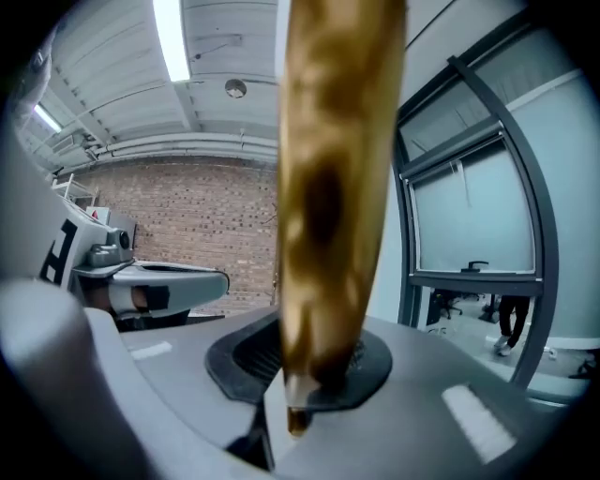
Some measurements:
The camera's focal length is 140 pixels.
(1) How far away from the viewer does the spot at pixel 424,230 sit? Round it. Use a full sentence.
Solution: The spot at pixel 424,230 appears at a camera distance of 0.8 metres.
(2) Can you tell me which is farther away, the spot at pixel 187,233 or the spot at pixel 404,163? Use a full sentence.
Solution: Of the spot at pixel 187,233 and the spot at pixel 404,163, the more remote from the camera is the spot at pixel 187,233.
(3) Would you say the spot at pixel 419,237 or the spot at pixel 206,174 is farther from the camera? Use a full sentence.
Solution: Given the spot at pixel 419,237 and the spot at pixel 206,174, the farther one from the lens is the spot at pixel 206,174.
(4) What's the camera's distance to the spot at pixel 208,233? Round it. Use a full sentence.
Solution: The spot at pixel 208,233 sits 1.5 metres from the camera.
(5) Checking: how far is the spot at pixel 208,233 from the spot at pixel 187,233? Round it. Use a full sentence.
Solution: The spot at pixel 208,233 and the spot at pixel 187,233 are 0.3 metres apart.
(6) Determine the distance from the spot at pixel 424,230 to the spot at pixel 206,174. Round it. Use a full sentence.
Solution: The distance of the spot at pixel 424,230 from the spot at pixel 206,174 is about 2.4 metres.
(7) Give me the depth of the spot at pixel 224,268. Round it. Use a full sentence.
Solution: The camera sees the spot at pixel 224,268 at a depth of 1.5 metres.
